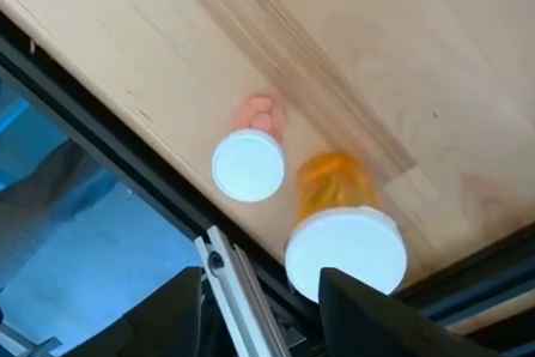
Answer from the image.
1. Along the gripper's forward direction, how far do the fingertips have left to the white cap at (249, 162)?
~3.9 centimetres
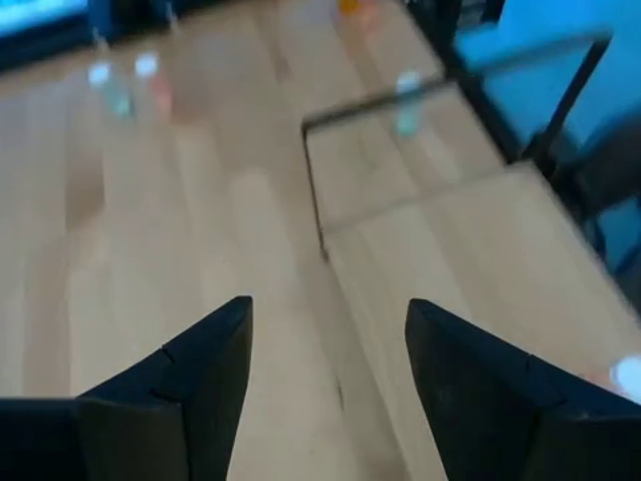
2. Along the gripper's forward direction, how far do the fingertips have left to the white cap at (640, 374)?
~10.9 centimetres
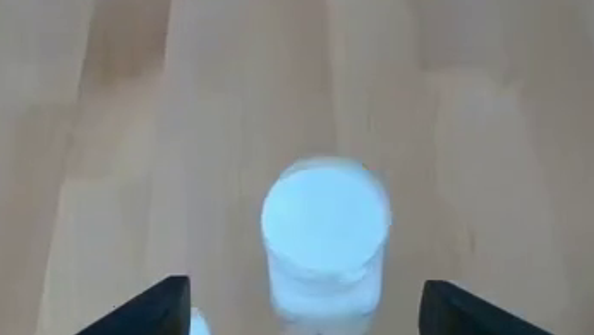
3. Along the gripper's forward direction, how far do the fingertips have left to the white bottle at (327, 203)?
~6.4 centimetres
